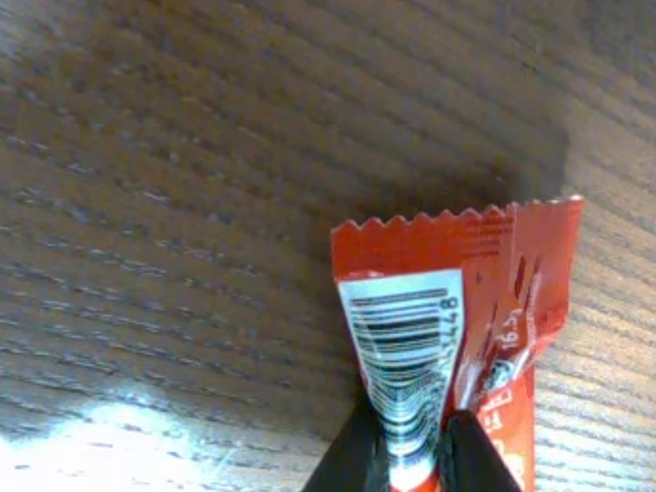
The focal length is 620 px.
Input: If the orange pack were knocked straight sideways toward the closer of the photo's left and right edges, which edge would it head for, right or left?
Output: right
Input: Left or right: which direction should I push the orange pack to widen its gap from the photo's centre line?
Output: right
